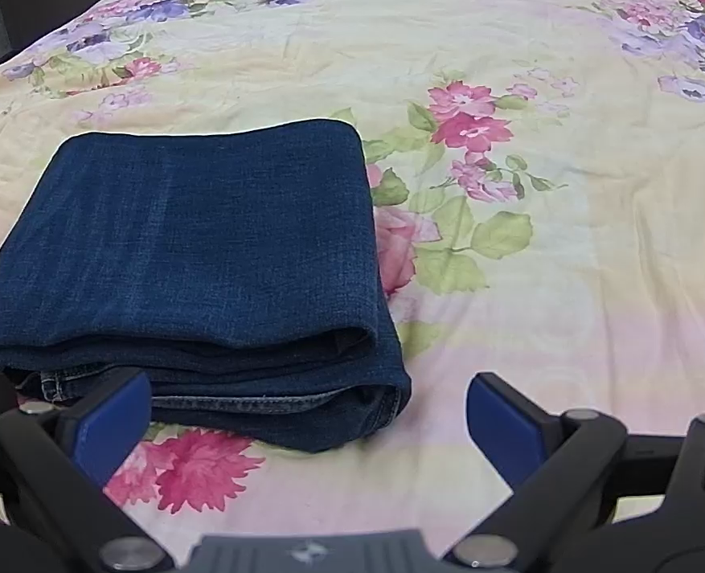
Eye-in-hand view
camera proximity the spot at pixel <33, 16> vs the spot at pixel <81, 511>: The spot at pixel <81, 511>.
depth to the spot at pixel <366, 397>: 34 cm.
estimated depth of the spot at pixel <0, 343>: 34 cm.
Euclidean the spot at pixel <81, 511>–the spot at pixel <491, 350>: 34 cm.
